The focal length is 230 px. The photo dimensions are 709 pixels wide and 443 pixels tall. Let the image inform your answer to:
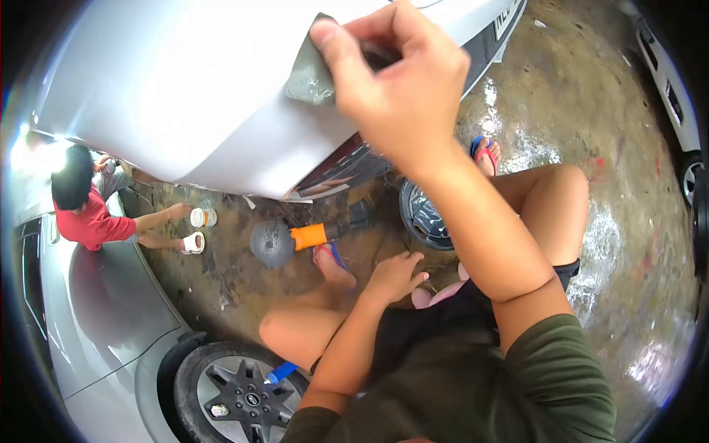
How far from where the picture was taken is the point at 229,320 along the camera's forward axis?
1.035 m

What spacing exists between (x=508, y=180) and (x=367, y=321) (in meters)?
0.434

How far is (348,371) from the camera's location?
335 millimetres

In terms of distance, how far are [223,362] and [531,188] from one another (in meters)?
1.227

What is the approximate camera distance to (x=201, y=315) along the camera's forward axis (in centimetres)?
109.1

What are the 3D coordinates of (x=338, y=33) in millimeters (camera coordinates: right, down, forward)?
(-15, -121, 105)

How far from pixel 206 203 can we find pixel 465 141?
1.332 metres

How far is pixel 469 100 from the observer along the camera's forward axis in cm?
75.0

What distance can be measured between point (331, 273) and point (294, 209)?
330 millimetres

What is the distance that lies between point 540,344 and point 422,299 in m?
0.642

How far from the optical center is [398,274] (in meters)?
0.437

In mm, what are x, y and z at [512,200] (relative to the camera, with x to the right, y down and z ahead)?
(347, -59, 440)

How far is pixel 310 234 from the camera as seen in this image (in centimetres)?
83.1

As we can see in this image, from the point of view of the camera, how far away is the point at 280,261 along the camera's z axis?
75.5 centimetres

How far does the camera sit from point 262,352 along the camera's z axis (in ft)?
3.081

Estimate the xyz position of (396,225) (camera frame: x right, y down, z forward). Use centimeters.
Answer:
(12.5, 0.1, 84.0)

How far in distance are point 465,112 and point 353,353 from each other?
0.893 m

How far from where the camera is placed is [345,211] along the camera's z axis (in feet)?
2.957
